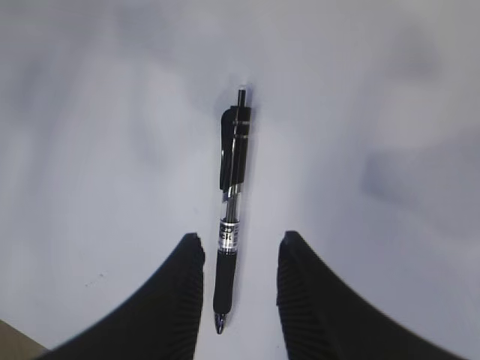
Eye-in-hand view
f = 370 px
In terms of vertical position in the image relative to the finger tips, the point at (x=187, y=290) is further down.
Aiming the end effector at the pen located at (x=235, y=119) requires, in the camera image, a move up.
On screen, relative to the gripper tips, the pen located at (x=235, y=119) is higher.
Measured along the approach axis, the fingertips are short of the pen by 0.091 meters.
